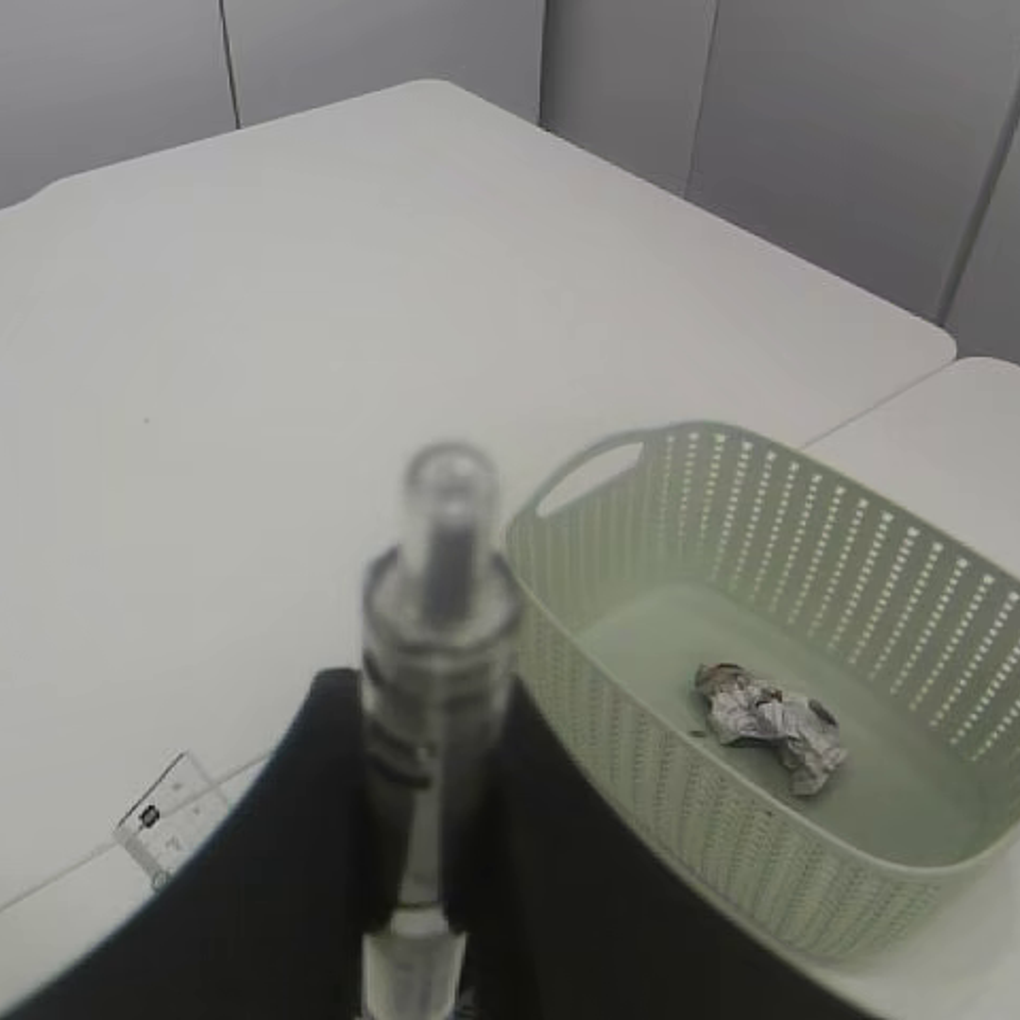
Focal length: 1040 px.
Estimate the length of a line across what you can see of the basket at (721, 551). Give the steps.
Physical size ≈ 24.1 cm
Edge pixels: (556, 476), (997, 849)
Size in pixels = √((997 − 556)² + (849 − 476)²) = 578 px
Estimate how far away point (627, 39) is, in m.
1.105
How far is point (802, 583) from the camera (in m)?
0.484
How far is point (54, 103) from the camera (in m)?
0.954
